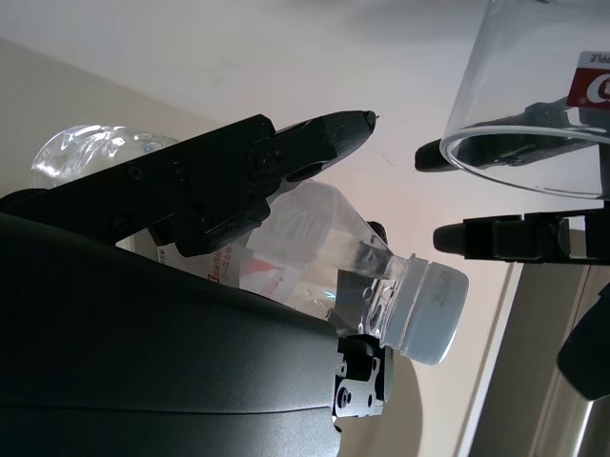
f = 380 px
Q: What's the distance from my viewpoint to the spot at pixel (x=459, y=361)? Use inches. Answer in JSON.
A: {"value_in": 26.7}
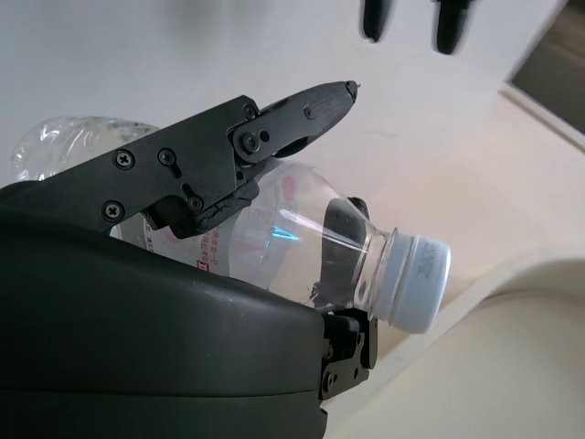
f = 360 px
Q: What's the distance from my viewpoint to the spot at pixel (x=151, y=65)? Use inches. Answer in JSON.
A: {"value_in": 10.6}
